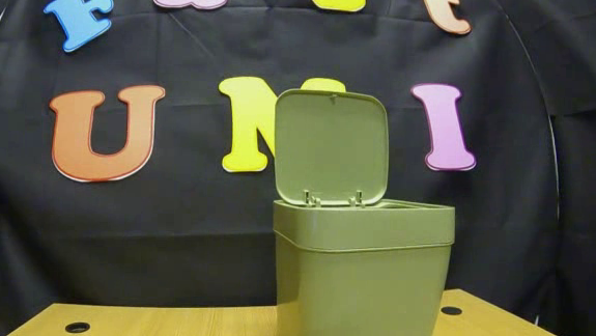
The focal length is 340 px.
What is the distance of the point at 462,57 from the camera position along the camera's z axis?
0.937 metres

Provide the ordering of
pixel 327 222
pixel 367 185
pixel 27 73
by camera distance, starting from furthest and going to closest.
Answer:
pixel 27 73 > pixel 367 185 > pixel 327 222

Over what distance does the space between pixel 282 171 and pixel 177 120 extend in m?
0.423

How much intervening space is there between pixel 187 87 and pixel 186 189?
30.0 centimetres

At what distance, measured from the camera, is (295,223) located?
313 millimetres

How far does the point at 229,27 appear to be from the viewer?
2.862ft

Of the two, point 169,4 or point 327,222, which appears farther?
point 169,4

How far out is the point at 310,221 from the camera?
29.7 centimetres

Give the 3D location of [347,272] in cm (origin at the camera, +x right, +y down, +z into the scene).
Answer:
(4.9, 10.6, 29.1)

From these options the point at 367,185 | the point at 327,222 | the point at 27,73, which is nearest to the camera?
the point at 327,222

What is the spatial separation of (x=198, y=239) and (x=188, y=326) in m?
0.244

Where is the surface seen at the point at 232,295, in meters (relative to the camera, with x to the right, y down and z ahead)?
(-0.149, 0.338, 0.716)

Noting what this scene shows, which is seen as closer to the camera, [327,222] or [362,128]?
[327,222]

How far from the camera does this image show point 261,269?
0.751m

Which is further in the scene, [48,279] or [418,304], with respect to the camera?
[48,279]

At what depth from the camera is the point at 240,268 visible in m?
0.736

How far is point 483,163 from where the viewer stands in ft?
2.867

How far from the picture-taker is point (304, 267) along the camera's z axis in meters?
0.294

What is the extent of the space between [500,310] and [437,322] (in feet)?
0.665

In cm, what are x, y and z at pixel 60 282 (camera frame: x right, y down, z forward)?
(-55.7, 28.4, 58.8)

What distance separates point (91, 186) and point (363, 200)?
59.4cm

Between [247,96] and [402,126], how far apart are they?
0.412 metres

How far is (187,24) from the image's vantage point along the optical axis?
0.838 meters
